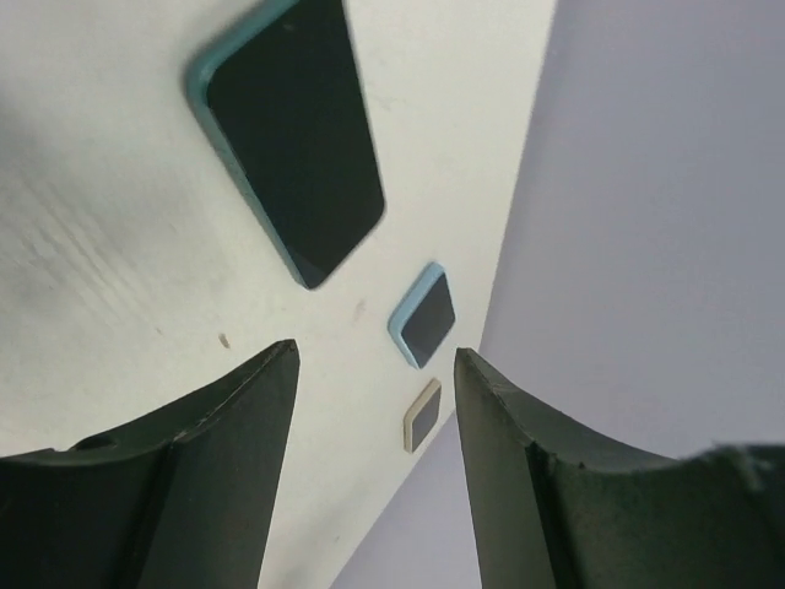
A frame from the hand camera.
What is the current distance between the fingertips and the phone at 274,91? 10.6 cm
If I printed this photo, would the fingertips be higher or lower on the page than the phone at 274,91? lower
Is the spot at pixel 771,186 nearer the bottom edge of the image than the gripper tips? no
